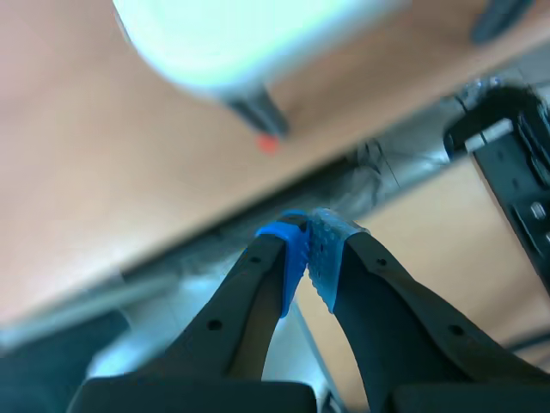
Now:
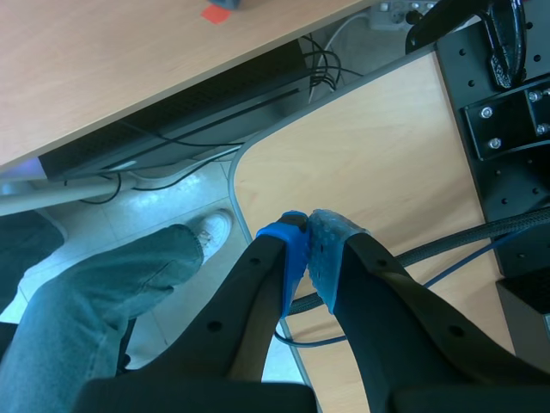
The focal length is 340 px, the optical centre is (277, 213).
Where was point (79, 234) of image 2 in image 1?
[145, 324]
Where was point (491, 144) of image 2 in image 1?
[547, 237]
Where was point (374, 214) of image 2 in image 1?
hidden
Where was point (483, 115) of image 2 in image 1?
[533, 210]
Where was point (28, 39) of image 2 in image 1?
[121, 179]
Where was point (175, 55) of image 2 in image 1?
[237, 180]
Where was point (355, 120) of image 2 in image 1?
[405, 225]
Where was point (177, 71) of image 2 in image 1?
[239, 193]
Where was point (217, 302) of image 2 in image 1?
on the gripper
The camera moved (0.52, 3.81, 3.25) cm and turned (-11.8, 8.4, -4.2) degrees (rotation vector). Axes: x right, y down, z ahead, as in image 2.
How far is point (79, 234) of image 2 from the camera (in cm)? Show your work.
Match in image 1: (145, 324)
Lens distortion: small
Without the rotation = (145, 324) rotated by (11.8, -8.4, 4.2) degrees = (85, 244)
Disparity in y = 244 - 234 = 10 px
Pixels from centre = 244 - 213 = 31 px
Depth = (focal length * move down - pixels from centre * move ahead) / disparity = (340 * 3.81 - 31 * 3.25) / 10 = (1295.4 - 100.75) / 10 = 1194.65 / 10 = 119.5 cm
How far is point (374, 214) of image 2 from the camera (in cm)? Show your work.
Match in image 1: hidden, so can't triangulate
Estimated depth ~ 35.5 cm
